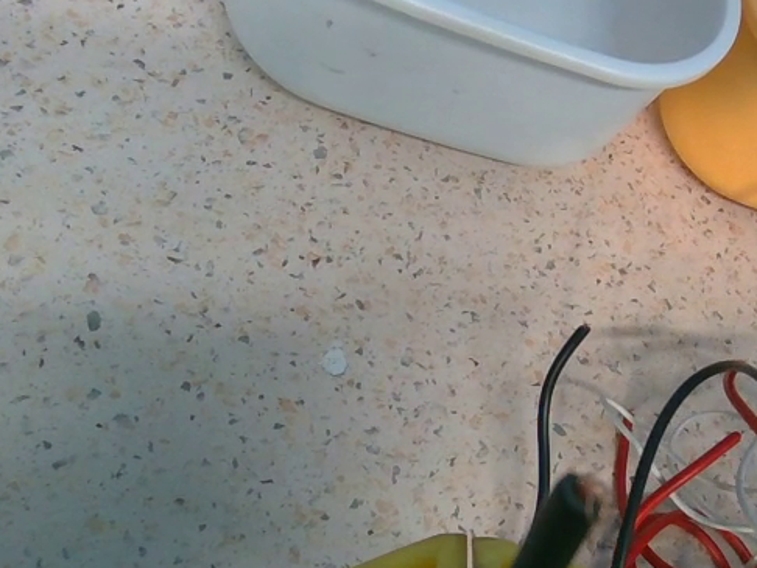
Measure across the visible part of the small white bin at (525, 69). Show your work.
True size ≈ 13.2 cm
Edge pixels: (265, 70), (707, 70)
Size in pixels = 707 - 265 = 442 px
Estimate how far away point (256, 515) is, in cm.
15.6
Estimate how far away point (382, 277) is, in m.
0.189
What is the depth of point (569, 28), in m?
0.249
